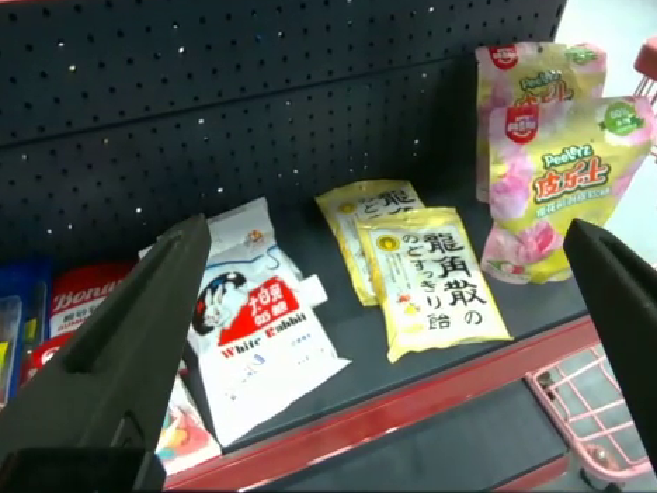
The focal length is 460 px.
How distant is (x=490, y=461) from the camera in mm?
750

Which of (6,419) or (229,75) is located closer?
(6,419)

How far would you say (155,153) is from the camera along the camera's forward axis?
1.670 ft

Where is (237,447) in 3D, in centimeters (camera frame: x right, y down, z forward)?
(-8.0, 18.0, 41.1)

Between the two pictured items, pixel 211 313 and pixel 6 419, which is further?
pixel 211 313

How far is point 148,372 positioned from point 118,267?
520 mm

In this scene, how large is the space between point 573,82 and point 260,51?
1.229 ft

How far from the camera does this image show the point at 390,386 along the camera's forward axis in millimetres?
443

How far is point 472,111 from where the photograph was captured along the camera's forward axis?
1.978 feet

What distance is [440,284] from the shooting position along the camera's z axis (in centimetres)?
49.3

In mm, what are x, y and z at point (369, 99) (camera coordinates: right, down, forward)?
(51, -175, 548)

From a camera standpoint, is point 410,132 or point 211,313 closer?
point 211,313

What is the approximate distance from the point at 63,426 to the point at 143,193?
0.503 m

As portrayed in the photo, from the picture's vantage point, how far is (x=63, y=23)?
0.406m

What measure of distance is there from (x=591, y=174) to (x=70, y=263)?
593mm

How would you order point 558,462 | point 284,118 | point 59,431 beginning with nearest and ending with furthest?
point 59,431 < point 284,118 < point 558,462

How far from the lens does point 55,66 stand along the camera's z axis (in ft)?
1.394

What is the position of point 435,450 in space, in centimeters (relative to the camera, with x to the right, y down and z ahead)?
(18.5, 34.9, 76.6)

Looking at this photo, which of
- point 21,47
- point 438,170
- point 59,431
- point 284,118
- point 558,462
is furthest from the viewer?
point 558,462

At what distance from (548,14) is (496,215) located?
0.926 ft

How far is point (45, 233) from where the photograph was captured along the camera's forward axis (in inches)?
20.80

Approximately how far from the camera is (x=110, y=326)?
3.54 inches
